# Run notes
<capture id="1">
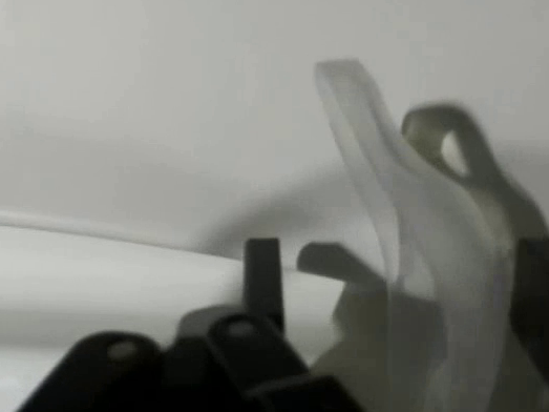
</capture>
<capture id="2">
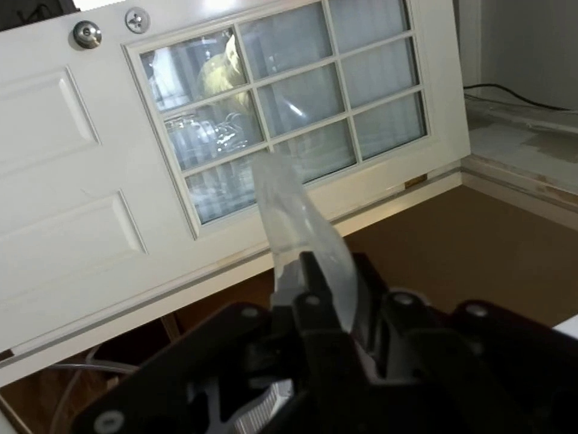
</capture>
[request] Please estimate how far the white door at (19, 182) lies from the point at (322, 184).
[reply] 945 millimeters
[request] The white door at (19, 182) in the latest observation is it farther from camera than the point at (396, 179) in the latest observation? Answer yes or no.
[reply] no
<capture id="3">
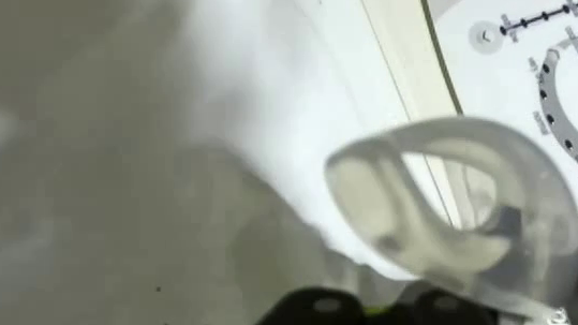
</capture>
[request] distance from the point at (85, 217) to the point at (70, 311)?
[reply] 29 millimeters
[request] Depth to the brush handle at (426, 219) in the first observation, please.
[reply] 190 millimeters
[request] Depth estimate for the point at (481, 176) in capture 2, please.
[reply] 1744 millimeters
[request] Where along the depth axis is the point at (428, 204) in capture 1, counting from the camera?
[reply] 190 millimeters
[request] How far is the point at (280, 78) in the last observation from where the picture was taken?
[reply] 341 millimeters
